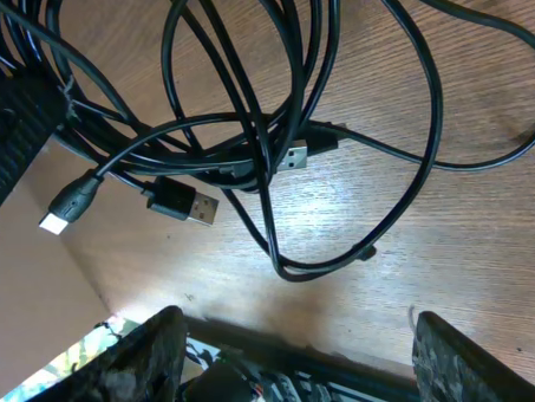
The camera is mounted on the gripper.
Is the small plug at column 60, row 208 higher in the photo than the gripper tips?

Yes.

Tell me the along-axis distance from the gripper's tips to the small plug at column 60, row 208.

6.2 cm.

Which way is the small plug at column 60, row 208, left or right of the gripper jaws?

Left.

